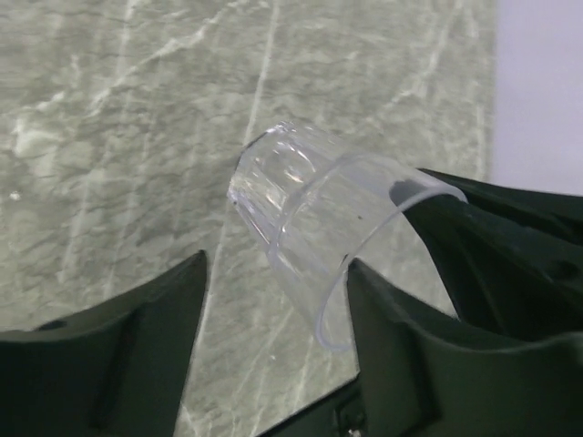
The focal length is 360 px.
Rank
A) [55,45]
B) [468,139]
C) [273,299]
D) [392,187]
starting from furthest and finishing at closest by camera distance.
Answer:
[468,139], [273,299], [55,45], [392,187]

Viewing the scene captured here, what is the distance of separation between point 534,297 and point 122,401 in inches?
5.15

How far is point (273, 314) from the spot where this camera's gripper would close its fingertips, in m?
0.200

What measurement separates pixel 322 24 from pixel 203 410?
36.1 centimetres

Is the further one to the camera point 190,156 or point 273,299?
point 273,299

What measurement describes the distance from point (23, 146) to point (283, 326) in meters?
0.251

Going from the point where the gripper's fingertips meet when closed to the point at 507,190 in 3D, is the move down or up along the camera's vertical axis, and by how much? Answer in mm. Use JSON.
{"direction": "up", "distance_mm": 29}

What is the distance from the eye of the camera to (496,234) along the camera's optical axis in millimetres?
125

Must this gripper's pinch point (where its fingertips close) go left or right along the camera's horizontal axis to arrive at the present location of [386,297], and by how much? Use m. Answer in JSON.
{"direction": "right", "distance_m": 0.032}

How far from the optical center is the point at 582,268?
0.102 meters

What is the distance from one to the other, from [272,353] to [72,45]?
291 mm

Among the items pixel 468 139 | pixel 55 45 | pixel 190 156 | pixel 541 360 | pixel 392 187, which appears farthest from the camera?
pixel 468 139

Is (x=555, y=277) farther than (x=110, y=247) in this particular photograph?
No

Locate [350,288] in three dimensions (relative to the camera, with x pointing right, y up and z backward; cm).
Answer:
(2.3, -2.6, -13.6)

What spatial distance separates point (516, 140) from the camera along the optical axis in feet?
1.772

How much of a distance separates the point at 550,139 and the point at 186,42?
51.2 centimetres

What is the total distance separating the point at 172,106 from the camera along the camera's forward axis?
0.258 metres

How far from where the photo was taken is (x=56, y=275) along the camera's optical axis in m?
0.228

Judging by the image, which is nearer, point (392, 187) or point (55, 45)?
point (392, 187)

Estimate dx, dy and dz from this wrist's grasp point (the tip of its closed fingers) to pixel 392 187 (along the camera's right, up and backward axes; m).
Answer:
(0.051, 0.033, -0.009)

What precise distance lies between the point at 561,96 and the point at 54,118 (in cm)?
59.4

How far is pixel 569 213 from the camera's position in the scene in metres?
0.118

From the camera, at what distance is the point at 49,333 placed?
67mm

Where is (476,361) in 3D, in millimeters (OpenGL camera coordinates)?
(23, -18, -44)

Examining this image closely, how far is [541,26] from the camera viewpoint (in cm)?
48.7

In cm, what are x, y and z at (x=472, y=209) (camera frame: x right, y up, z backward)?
(7.0, 0.4, -13.6)

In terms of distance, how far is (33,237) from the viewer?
0.219m
